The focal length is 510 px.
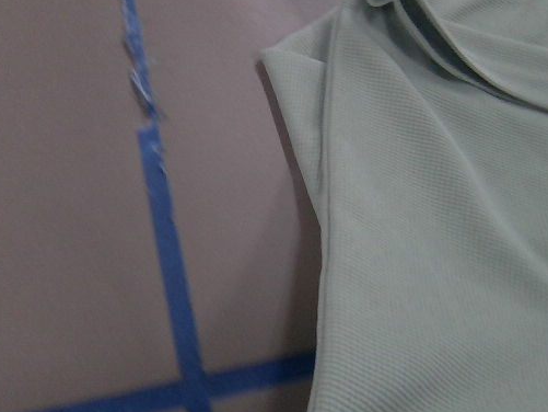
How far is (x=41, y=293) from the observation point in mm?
195

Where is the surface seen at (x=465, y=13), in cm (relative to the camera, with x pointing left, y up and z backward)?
(-11.6, 11.6, -31.4)

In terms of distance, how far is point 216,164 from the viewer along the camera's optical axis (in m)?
0.233

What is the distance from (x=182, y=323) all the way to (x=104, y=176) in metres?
0.072

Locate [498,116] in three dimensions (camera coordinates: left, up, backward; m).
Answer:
(-0.124, 0.049, -0.285)

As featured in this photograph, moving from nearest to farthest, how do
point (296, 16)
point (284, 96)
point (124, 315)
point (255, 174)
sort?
point (124, 315) < point (255, 174) < point (284, 96) < point (296, 16)

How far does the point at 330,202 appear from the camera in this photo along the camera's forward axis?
0.234 metres

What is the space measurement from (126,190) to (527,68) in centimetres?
24.3

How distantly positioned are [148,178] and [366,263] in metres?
0.103

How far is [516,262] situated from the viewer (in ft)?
0.790

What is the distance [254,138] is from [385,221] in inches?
2.87

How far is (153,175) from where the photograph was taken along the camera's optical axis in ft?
0.739

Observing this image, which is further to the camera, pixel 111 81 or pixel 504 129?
pixel 504 129

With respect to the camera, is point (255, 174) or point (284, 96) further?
point (284, 96)

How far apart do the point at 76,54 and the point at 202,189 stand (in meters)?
0.091

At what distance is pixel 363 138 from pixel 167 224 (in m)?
0.106

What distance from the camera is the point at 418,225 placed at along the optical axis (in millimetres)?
239

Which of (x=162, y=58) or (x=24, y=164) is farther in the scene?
(x=162, y=58)

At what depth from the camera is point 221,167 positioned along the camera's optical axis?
0.766ft

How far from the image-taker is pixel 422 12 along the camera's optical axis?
11.77 inches

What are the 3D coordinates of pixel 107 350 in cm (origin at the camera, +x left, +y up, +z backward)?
(6.4, -5.5, -19.2)

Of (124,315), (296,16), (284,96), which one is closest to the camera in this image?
(124,315)

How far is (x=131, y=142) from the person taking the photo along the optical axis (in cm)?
22.9
